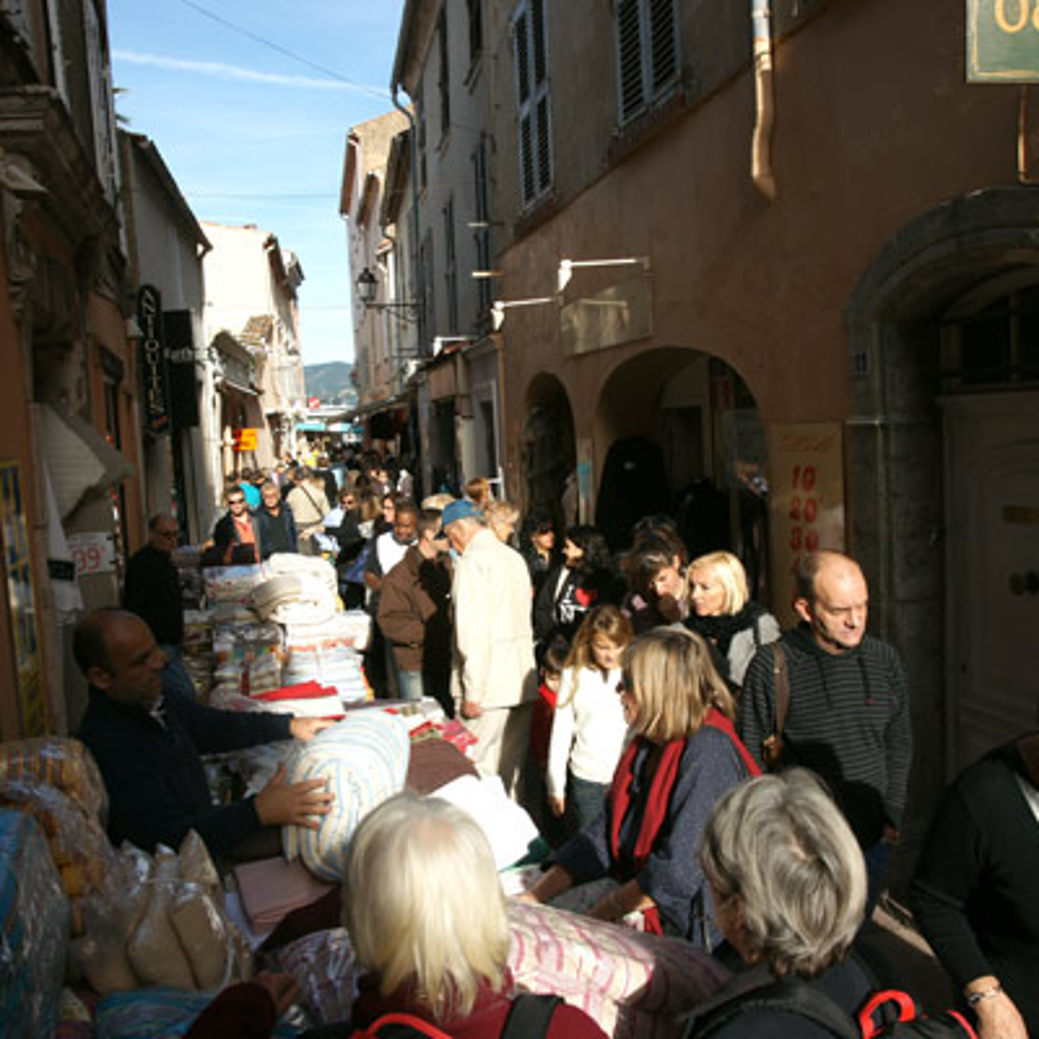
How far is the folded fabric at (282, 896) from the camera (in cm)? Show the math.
Opposite edges: (252, 933), (328, 883)
Actual size ~ 24.2 cm
Size in pixels = sqrt((328 - 252)**2 + (933 - 883)**2) = 91 px
Focal length ~ 1000 px
Distance = focal length * actual size / size in pixels = 1000 * 24.2 / 91 = 265.9 cm
